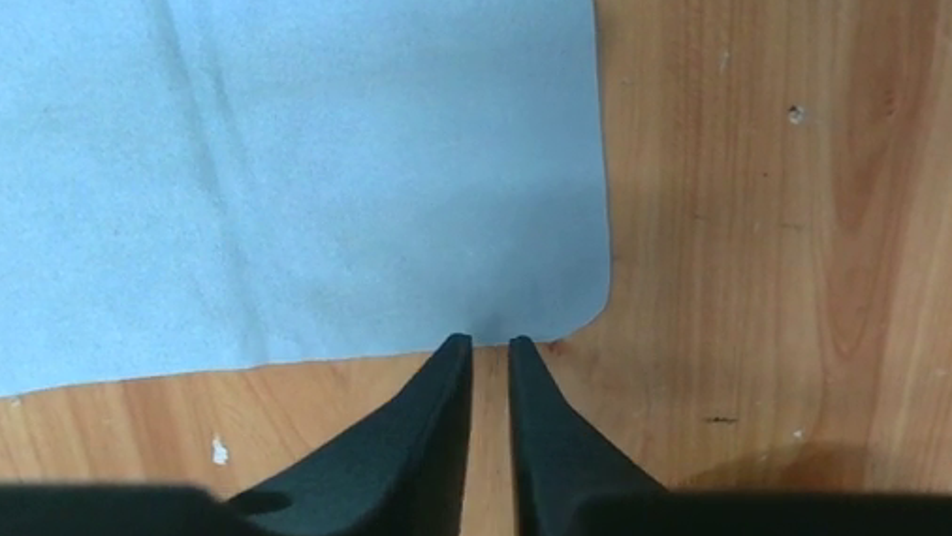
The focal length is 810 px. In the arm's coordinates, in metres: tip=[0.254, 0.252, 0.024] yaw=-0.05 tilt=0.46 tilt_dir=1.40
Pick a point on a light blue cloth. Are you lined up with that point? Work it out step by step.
Light blue cloth: pixel (170, 44)
Where the gripper would land: (487, 334)
Gap right in the image ≈ -0.051 m
Gap up in the image ≈ 0.056 m
Image right, in the arm's axes = (cos(yaw), sin(yaw)) = (cos(-0.05), sin(-0.05)) = (0.999, -0.050)
Image up, in the arm's axes = (-sin(yaw), cos(yaw)) = (0.050, 0.999)
Move = gap right · image right + gap up · image up = -0.051 · (0.999, -0.050) + 0.056 · (0.050, 0.999) = (-0.048, 0.058) m
New position = tip + move = (0.254, 0.252) + (-0.048, 0.058) = (0.206, 0.310) m
Length of the move = √((-0.048)² + 0.058²) = 0.075 m
Lined up (within 0.02 m)? 0.075 ≥ 0.02, so no
